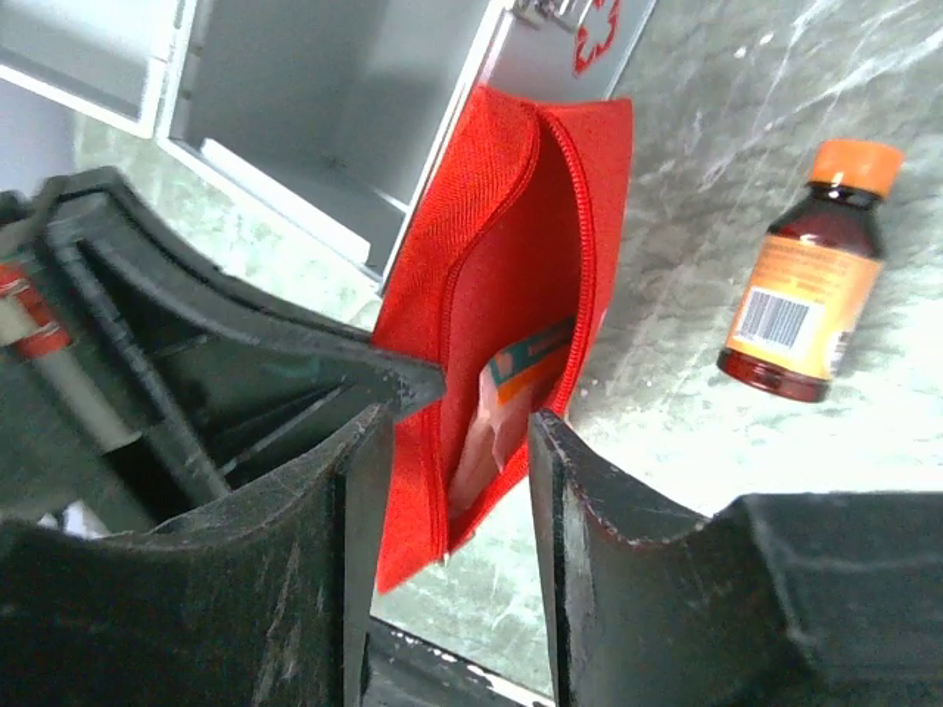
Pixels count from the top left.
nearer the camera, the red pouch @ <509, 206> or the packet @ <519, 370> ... The red pouch
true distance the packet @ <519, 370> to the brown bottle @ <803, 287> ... 11.2 cm
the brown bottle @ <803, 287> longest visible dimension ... 9.9 cm
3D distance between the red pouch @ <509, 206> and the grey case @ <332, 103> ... 22.9 cm
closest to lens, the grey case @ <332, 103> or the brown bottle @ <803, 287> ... The brown bottle
